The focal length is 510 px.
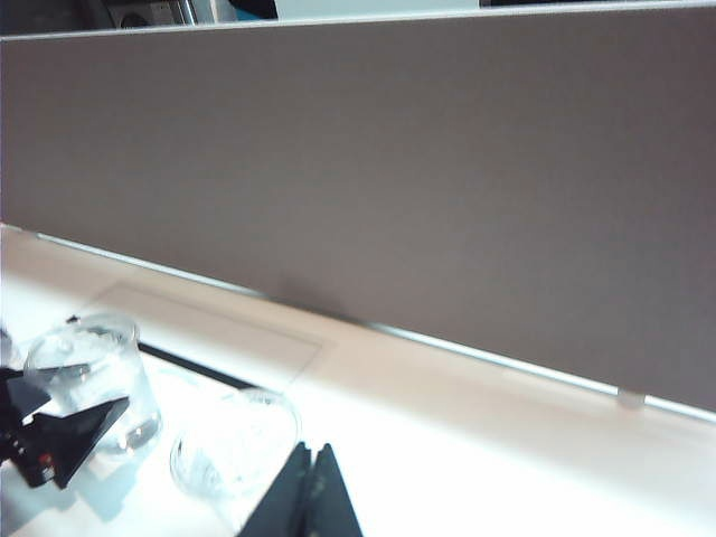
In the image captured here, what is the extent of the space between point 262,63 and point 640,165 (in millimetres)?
322

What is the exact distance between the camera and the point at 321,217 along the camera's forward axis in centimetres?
53.6

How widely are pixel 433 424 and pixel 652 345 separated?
0.205 metres

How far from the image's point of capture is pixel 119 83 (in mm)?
572

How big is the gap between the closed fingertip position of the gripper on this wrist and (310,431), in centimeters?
42.7

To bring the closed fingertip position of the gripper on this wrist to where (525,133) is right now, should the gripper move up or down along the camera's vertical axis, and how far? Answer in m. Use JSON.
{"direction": "up", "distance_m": 0.136}

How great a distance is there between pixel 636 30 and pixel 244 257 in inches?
19.01

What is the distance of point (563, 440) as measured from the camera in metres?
0.458

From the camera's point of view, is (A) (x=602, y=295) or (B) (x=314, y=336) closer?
(A) (x=602, y=295)

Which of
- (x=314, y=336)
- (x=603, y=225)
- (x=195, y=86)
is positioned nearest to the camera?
(x=603, y=225)

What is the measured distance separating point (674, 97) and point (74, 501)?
0.582 meters

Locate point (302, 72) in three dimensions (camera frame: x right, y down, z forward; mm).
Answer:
(-54, -169, 444)

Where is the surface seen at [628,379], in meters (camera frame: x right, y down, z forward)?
(0.238, 0.102, 0.462)

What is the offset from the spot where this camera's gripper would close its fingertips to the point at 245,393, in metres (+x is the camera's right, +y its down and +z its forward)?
(-0.086, 0.064, 0.311)

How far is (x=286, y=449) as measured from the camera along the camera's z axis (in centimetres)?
35.6

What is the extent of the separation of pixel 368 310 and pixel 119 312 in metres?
0.370

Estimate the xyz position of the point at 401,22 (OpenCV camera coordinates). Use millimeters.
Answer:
(27, -180, 378)

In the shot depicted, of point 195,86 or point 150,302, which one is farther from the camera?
point 150,302

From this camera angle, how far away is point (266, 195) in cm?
55.8

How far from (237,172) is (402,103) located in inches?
8.88

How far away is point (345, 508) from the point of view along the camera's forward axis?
8.0cm

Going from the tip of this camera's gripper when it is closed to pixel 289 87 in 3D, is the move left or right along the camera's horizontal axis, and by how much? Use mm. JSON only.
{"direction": "left", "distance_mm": 59}

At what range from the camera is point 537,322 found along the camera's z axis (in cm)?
47.6

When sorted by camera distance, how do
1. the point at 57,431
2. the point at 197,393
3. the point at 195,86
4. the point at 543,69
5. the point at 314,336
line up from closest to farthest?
the point at 543,69 → the point at 57,431 → the point at 195,86 → the point at 197,393 → the point at 314,336

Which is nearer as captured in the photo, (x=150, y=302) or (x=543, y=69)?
(x=543, y=69)

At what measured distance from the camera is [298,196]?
53.5 centimetres

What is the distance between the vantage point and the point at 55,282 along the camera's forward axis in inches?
31.64
